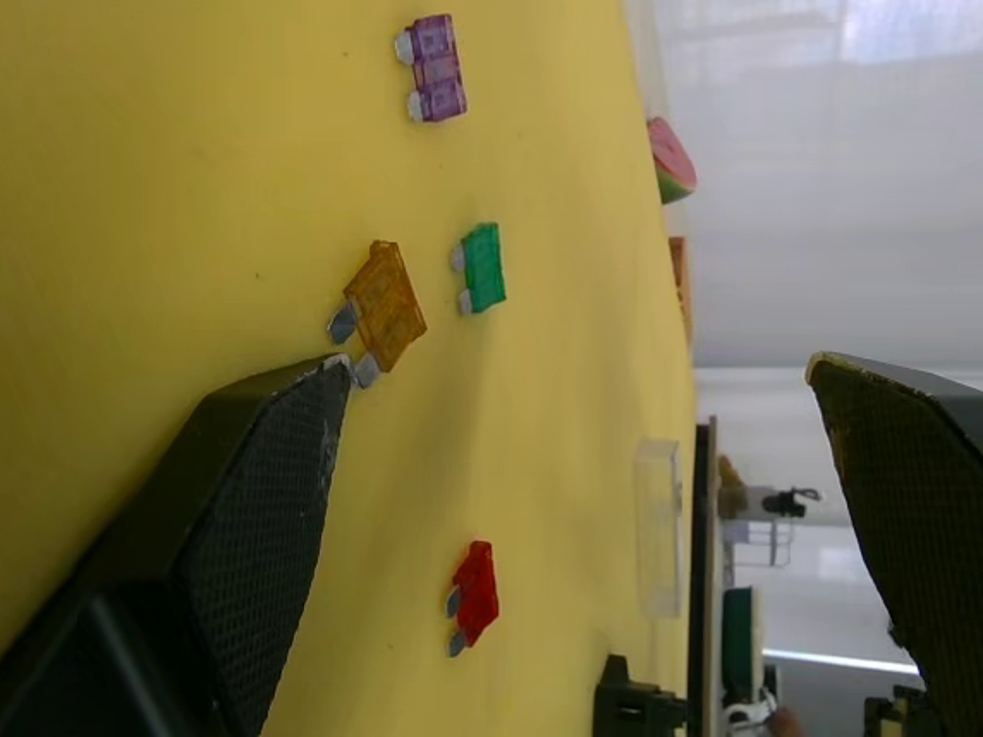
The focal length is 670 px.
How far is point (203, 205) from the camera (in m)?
0.079
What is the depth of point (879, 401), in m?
0.081
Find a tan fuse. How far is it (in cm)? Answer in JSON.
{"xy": [380, 304], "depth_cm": 11.2}
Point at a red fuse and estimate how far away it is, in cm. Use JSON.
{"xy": [473, 591], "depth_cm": 14.2}
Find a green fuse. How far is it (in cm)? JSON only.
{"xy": [480, 267], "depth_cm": 14.9}
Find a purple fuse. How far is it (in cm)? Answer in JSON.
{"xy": [432, 64], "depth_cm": 12.6}
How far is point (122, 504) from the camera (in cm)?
6.3
